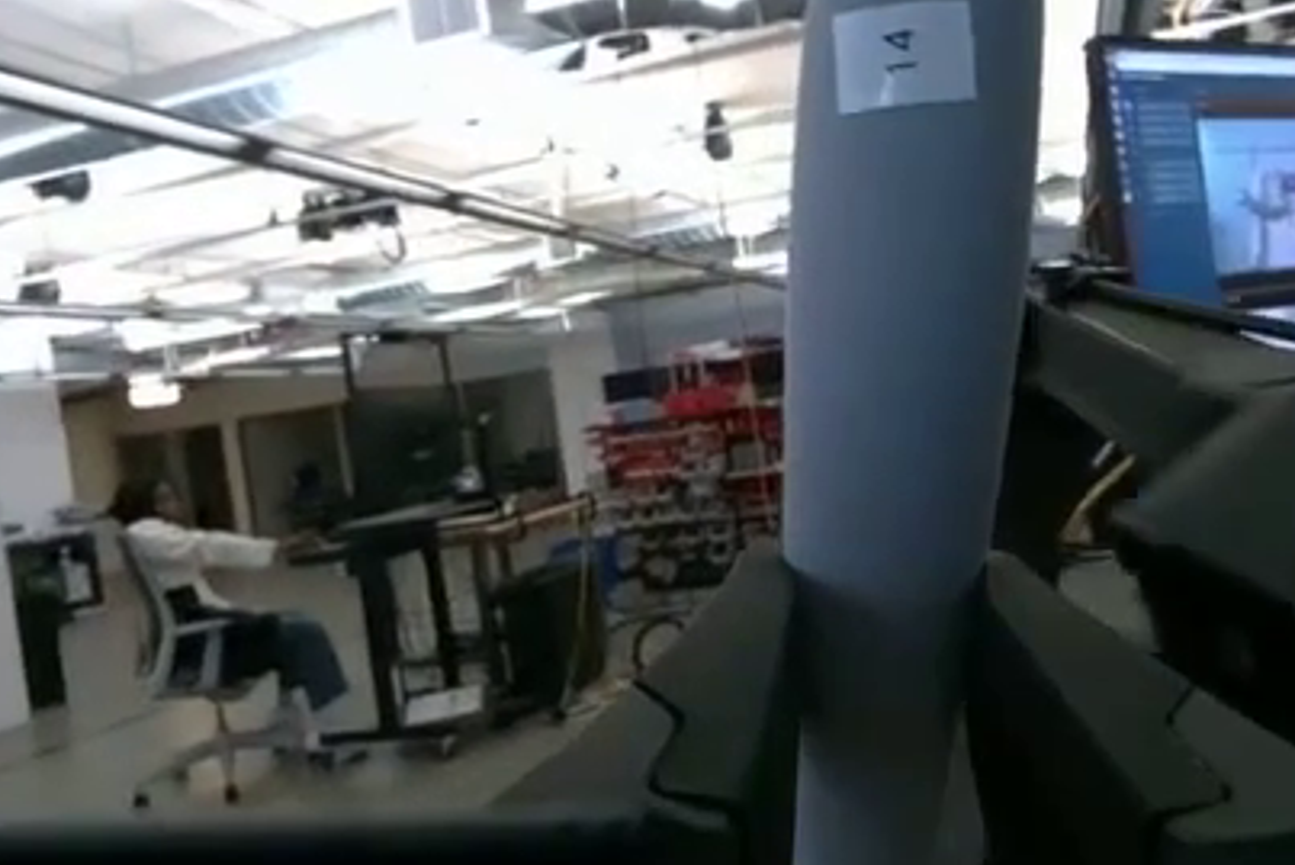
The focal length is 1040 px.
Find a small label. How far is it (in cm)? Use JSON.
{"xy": [914, 56], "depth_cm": 8.3}
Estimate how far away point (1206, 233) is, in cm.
89.1
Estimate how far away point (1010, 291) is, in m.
0.089
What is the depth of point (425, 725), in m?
3.986
